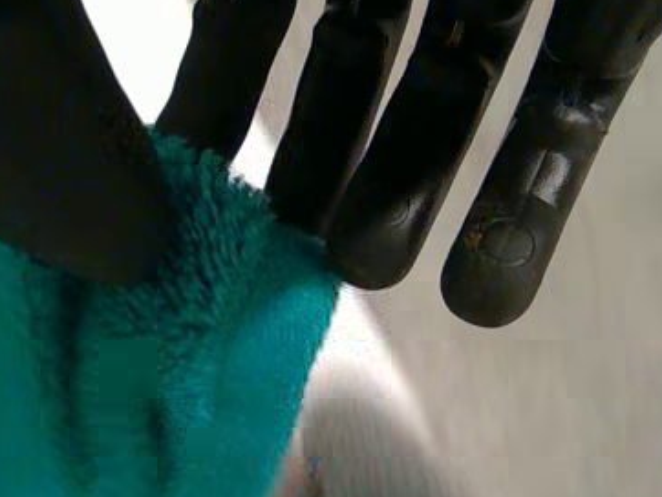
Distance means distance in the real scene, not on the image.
Report the point-to-point distance between pixel (439,448) and pixel (651,90).
Answer: About 33.7cm.
Estimate depth: pixel (651,90).
Answer: About 56.8cm.
Is pixel (390,395) in excess of 30cm from the lens? (yes/no)
Answer: Yes.
Please tell me the depth of pixel (439,448) as seen from the camera.
Answer: About 64.4cm.
